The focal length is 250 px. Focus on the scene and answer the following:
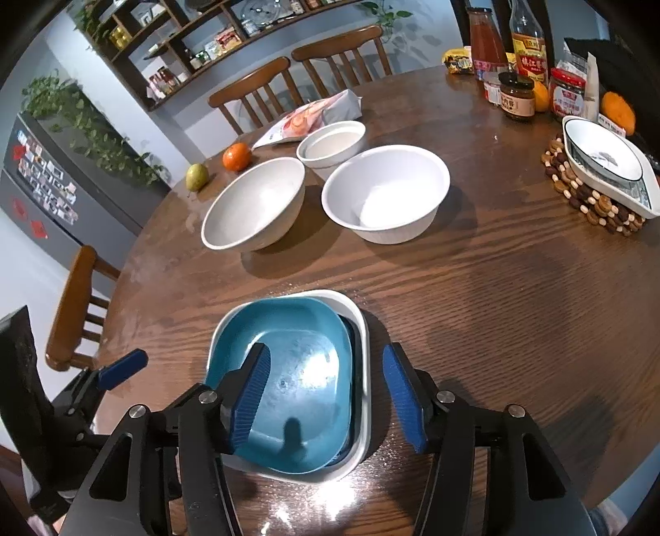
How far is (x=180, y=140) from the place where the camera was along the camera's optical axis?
1.142 meters

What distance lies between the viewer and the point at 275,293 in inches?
10.05

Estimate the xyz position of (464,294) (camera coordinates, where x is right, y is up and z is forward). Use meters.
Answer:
(0.107, -0.009, 0.179)

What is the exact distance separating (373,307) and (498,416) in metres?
0.145

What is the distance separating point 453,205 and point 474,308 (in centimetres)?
11.1

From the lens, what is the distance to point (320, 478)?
12.7 centimetres

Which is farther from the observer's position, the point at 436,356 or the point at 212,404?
the point at 436,356

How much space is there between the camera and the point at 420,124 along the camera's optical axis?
31.6 cm

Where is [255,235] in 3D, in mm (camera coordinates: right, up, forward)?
(-66, 43, 223)

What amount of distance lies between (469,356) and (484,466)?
82mm

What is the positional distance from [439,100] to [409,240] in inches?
13.31

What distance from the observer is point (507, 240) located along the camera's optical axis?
182 mm

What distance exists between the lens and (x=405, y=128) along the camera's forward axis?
32.4 centimetres

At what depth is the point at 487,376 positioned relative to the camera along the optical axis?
14.3cm

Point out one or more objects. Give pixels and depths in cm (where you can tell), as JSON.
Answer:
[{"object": "painted dish", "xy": [606, 161]}, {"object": "white square tray", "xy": [363, 330], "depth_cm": 17.2}, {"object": "beaded trivet", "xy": [594, 206]}]

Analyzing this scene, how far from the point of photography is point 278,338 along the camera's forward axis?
0.208 metres

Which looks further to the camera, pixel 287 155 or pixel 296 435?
pixel 287 155

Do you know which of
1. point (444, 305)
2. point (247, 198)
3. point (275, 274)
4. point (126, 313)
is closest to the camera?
point (444, 305)
